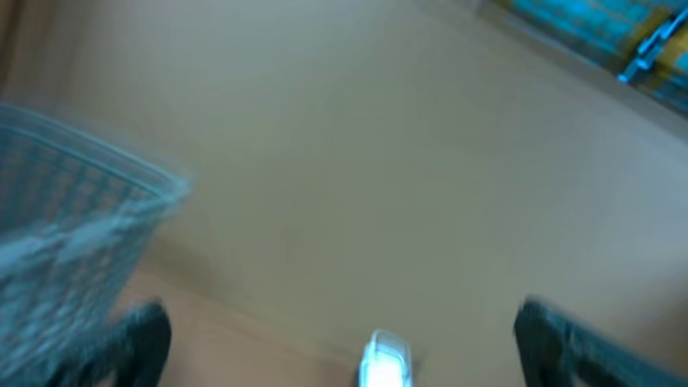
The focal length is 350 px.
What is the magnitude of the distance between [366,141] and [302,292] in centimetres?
34.3

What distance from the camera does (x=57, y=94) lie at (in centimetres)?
62.9

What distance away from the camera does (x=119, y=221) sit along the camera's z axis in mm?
345

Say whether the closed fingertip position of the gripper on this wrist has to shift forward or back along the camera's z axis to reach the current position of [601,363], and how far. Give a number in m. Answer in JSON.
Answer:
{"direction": "back", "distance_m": 0.031}

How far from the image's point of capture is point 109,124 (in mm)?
648

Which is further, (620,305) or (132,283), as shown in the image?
(620,305)

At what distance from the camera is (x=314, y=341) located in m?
0.76

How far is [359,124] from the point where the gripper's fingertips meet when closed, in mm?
599

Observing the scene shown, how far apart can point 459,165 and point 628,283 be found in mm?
472

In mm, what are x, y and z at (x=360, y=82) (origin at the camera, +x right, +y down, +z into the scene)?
(28, -210, 652)

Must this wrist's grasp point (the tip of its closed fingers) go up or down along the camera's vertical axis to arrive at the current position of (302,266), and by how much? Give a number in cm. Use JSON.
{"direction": "down", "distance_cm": 11.5}

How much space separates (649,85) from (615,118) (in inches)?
2.90

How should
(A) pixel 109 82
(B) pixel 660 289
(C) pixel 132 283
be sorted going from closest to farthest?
(A) pixel 109 82, (C) pixel 132 283, (B) pixel 660 289

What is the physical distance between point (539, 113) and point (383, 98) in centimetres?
29.9

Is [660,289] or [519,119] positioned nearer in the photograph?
[519,119]

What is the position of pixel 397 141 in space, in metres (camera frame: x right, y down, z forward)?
(0.099, -0.103, 0.677)

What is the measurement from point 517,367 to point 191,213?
79.4 centimetres

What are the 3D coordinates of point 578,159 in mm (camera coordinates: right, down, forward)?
(460, -69, 684)

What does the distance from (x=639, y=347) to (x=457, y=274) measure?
47.8 cm

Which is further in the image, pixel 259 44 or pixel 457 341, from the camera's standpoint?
pixel 457 341

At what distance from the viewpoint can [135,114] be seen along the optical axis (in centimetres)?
64.8

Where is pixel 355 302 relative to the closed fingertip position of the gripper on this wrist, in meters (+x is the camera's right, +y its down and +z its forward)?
(0.021, 0.197, 0.653)

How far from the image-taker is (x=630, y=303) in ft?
2.52

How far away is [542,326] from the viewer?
82 millimetres

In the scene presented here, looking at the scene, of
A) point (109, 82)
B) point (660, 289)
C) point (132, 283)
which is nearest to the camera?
point (109, 82)

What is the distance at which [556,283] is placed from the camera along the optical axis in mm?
749

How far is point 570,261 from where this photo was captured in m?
0.74
